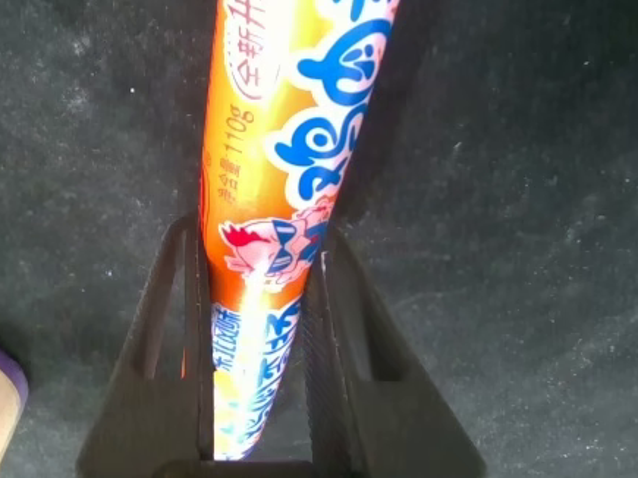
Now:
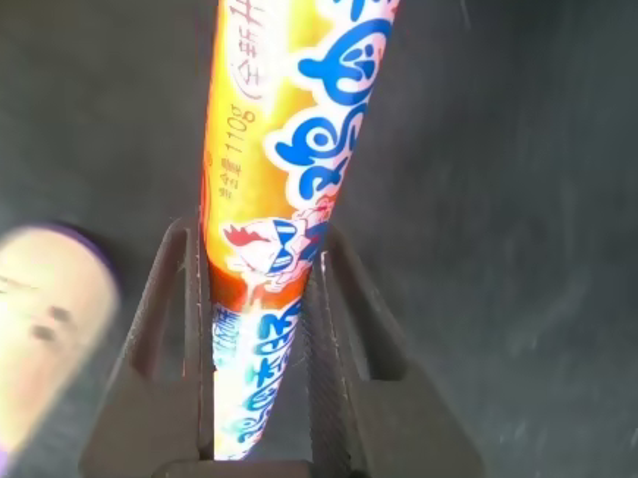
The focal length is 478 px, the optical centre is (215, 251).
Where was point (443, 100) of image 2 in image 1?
[435, 21]
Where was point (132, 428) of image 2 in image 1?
on the gripper
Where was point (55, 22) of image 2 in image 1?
out of view
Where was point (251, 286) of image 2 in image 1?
moved
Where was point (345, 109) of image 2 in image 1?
on the gripper
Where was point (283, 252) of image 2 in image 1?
moved
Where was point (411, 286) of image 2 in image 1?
[418, 317]
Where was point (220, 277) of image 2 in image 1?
moved
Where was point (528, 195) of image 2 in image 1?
[605, 161]
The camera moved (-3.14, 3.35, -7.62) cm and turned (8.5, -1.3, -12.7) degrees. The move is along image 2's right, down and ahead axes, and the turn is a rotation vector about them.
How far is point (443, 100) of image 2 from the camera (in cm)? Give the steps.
In image 1: (435, 21)
Lens distortion: small
With the camera's turn undone = (435, 21) rotated by (-8.5, 1.3, 12.7) degrees = (473, 152)
Disparity in y = 152 − 100 = 52 px
Pixels from centre = 152 − 251 = -99 px
Depth = (focal length × move down − pixels from centre × move ahead) / disparity = (478 × 3.35 − (-99) × (-7.62)) / 52 = (1601.3 − 754.38) / 52 = 846.92 / 52 = 16.3 cm
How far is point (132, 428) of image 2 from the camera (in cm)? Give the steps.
In image 1: it moves with the camera, so can't triangulate
Estimated depth ≈ 7.7 cm
